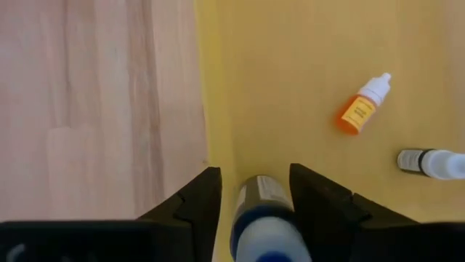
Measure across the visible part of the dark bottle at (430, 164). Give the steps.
Actual span ≈ 1.7 cm
Opposite edges: (430, 149), (430, 177)
Span in the image = 177 − 149 = 28 px
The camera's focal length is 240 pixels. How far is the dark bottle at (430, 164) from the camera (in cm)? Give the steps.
Depth = focal length × actual span / span in the image = 240 × 1.7 / 28 = 14.6 cm
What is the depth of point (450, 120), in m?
0.172
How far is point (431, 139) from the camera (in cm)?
17.2
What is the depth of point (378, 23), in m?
0.177
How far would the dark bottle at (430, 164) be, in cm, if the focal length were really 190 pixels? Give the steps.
Depth = focal length × actual span / span in the image = 190 × 1.7 / 28 = 11.5 cm
